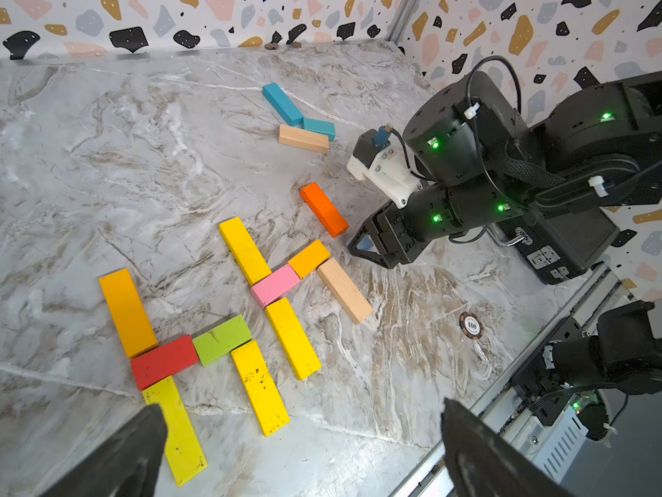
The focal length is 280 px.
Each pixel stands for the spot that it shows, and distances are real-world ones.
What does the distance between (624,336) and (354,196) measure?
1.269 ft

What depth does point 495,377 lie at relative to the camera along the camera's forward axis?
42.6 cm

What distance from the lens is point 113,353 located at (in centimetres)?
26.4

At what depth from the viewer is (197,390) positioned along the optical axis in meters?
0.28

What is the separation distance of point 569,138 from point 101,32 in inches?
24.65

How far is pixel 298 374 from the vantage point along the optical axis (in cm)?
31.4

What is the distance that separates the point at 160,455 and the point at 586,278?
770mm

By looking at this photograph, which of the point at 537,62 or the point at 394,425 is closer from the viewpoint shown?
the point at 394,425

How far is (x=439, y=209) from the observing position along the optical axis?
306 millimetres

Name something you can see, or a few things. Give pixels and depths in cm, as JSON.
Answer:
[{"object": "long teal block", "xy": [283, 103], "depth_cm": 51.2}, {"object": "short teal block", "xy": [319, 128], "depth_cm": 51.9}, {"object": "green block", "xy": [221, 340], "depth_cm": 29.8}, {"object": "yellow block", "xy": [260, 387], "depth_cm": 29.1}, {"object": "lime-yellow block", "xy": [176, 430], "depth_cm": 24.8}, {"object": "red block", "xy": [164, 361], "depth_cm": 26.8}]

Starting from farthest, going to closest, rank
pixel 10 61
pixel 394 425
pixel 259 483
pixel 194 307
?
pixel 10 61 → pixel 394 425 → pixel 194 307 → pixel 259 483

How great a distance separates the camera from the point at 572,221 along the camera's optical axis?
1.829 ft

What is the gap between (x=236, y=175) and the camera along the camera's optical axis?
0.42 meters

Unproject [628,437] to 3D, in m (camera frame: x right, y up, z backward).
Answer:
(0.448, -0.269, -0.463)

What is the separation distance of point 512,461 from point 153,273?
35.4 centimetres

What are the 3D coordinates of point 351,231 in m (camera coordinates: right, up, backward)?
(0.030, 0.024, -0.453)

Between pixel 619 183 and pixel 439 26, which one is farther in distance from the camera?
pixel 439 26

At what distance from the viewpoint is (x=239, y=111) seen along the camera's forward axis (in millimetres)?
485
